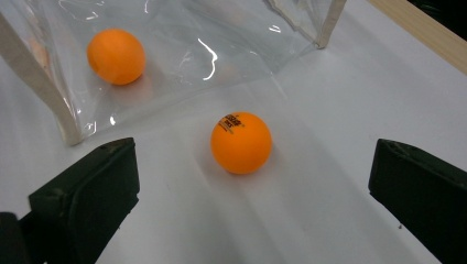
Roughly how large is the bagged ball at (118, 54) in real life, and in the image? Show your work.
Actual span ≈ 3.9 cm
Opposite edges: (98, 75), (135, 38)
Span in the image = √((135 - 98)² + (75 - 38)²) = 52 px
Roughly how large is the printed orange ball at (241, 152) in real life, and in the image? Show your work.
Actual span ≈ 3.8 cm
Opposite edges: (241, 112), (241, 174)
Span in the image = 174 - 112 = 62 px
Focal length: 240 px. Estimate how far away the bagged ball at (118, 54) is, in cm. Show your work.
Depth = focal length × actual span / span in the image = 240 × 3.9 / 52 = 18.0 cm
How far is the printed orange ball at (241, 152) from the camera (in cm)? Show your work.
Depth = focal length × actual span / span in the image = 240 × 3.8 / 62 = 14.7 cm
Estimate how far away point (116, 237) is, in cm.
14.1
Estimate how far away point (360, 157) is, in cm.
18.1
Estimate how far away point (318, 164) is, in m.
0.17
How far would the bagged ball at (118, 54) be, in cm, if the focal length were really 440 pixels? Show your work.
Depth = focal length × actual span / span in the image = 440 × 3.9 / 52 = 33.0 cm
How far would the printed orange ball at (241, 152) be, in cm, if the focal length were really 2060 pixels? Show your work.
Depth = focal length × actual span / span in the image = 2060 × 3.8 / 62 = 126.3 cm
